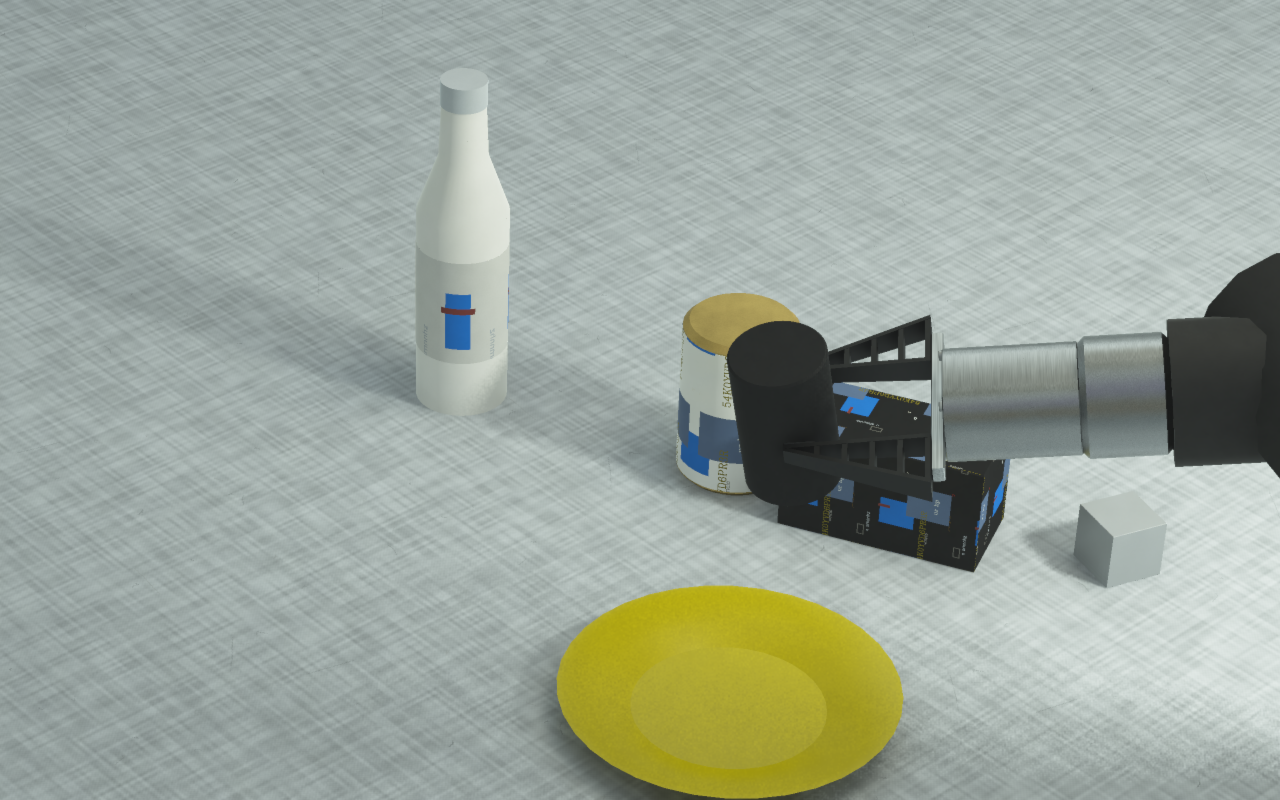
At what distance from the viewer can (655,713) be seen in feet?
6.416

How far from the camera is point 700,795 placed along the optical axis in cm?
187.3

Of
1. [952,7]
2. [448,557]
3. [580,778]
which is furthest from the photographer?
[952,7]

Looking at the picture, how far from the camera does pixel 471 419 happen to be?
7.267ft

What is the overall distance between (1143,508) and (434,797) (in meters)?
0.492

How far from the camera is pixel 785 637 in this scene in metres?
2.012

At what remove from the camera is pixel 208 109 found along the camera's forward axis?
2560 millimetres

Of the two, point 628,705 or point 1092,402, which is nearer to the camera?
point 1092,402

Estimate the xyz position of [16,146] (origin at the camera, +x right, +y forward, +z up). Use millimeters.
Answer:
(-459, 2501, 186)

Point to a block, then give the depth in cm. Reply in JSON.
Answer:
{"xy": [1120, 539], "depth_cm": 206.5}

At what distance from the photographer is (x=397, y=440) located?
2.191 m

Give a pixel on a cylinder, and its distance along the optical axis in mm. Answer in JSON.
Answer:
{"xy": [782, 408], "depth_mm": 1542}

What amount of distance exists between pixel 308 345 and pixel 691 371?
305mm

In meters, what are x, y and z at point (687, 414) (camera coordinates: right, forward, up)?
(0.030, 2.136, -0.009)

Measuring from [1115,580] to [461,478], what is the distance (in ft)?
1.365

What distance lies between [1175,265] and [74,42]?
87.1cm

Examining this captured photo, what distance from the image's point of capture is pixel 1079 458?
2.202m

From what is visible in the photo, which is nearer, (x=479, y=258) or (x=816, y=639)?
(x=816, y=639)

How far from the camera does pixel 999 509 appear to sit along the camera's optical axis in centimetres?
212.2
